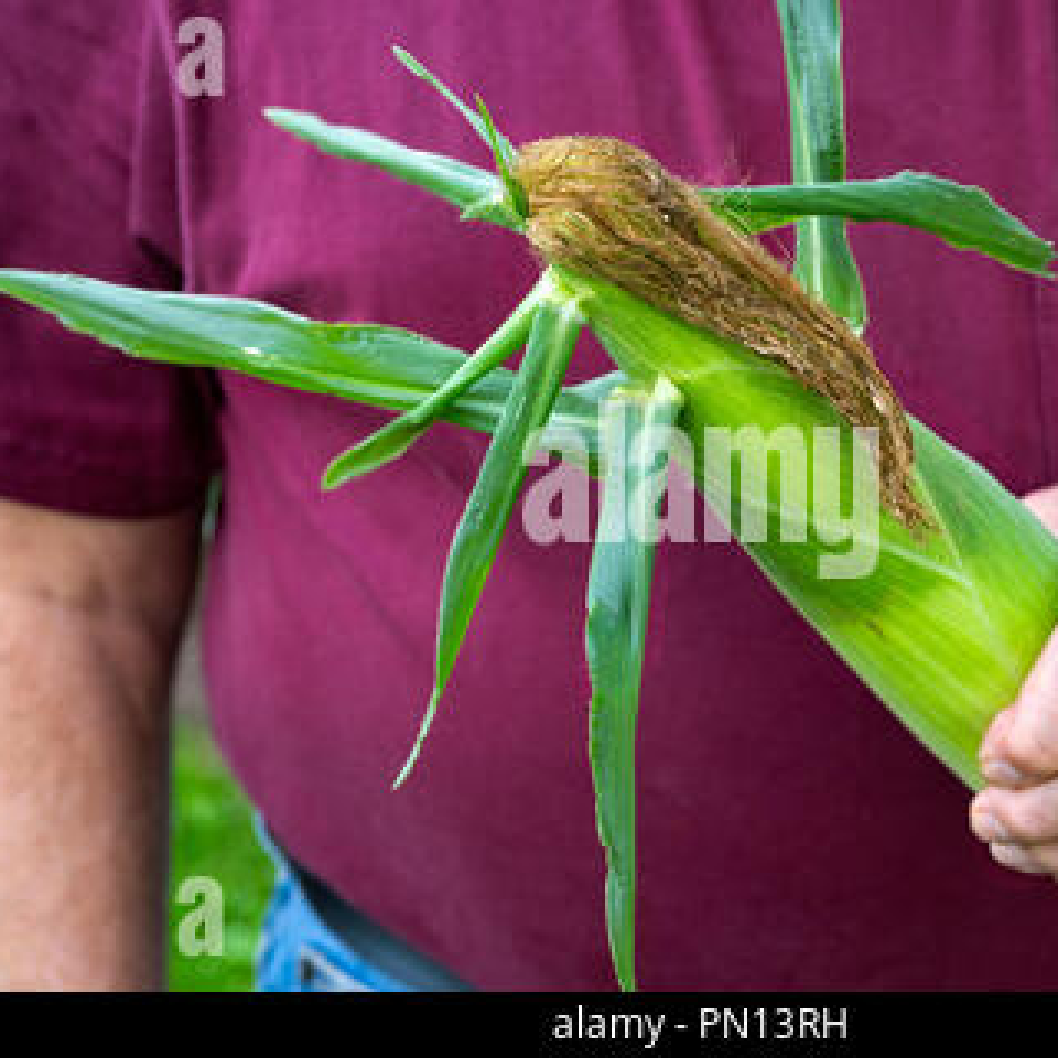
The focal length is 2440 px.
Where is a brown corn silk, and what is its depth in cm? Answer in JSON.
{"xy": [705, 279], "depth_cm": 61.3}
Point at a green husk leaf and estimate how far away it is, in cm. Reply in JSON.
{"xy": [295, 348], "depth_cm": 63.1}
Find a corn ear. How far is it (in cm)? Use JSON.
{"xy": [917, 586], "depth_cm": 68.3}
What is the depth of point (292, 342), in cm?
63.1
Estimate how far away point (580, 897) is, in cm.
85.9
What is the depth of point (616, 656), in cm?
59.5
